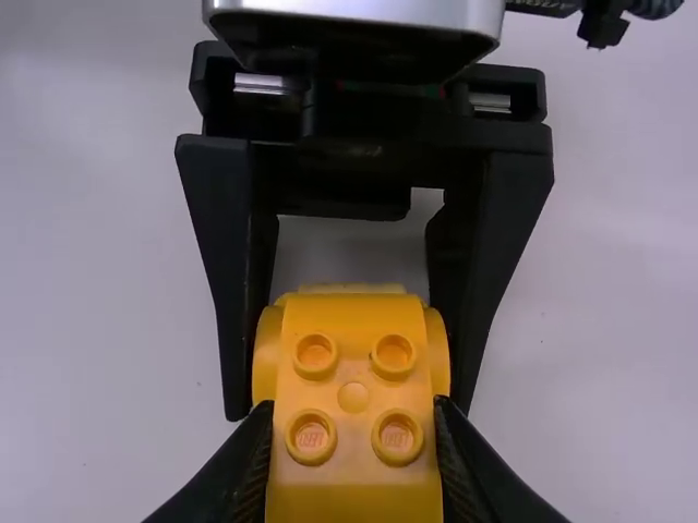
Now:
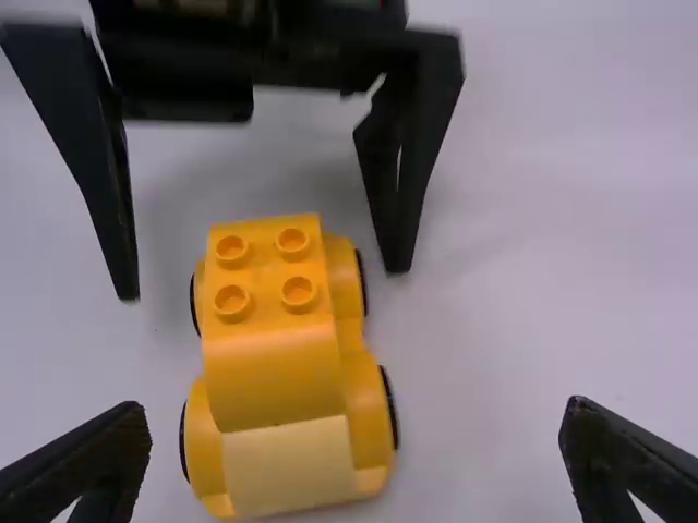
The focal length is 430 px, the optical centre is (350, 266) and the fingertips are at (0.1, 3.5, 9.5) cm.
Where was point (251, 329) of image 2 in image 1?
[333, 477]
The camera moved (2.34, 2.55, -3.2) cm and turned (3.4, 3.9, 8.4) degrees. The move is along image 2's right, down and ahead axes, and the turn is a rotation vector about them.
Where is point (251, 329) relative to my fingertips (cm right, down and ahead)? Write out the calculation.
Same point in image 1: (333, 477)
Lens distortion: small
Corrected for the turn = (333, 477) rotated by (-3.4, -3.9, -8.4) degrees = (337, 513)
Shift in y = 513 - 329 = 184 px
Pixels from centre = 513 - 266 = 247 px
Depth = (focal length * move down - pixels from centre * move ahead) / shift = (430 * 2.55 - 247 * (-3.2)) / 184 = (1096.5 - (-790.4)) / 184 = 1886.9 / 184 = 10.3 cm
Right of the camera = (x - centre x) * depth / focal length = (251 - 350) * 10.3 / 430 = -2.4 cm
Down from the camera = (y - centre y) * depth / focal length = (329 - 266) * 10.3 / 430 = 1.5 cm
Offset = (right, down, depth) - fingertips = (-2.4, 1.5, 10.3) - (0.1, 3.5, 9.5) = (-2.5, -2.0, 0.8) cm
Between the fingers? no
